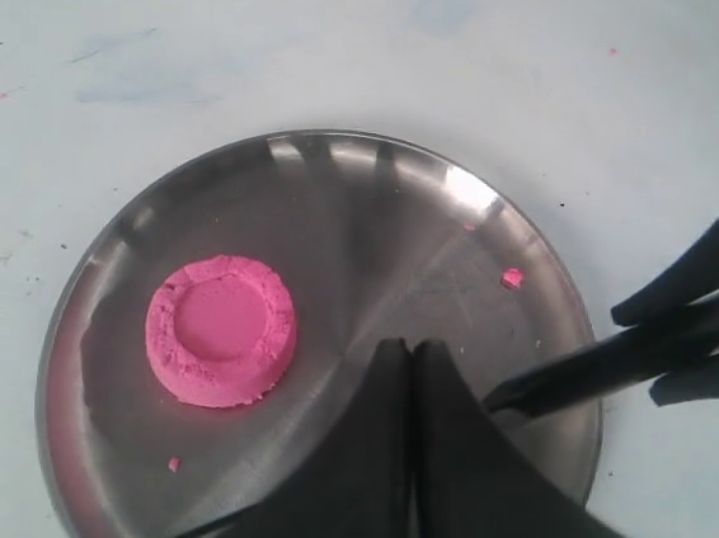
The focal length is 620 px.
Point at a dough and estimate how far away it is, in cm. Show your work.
Location: (220, 330)
Edges: (221, 255), (221, 407)
Apparent span = 407 - 255 = 152 px
Real span ≈ 6.9 cm
Depth = focal length · real span / apparent span = 620 · 6.9 / 152 = 28.1 cm
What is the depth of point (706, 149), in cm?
44.1
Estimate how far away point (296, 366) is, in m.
0.310
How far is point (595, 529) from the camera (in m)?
0.062
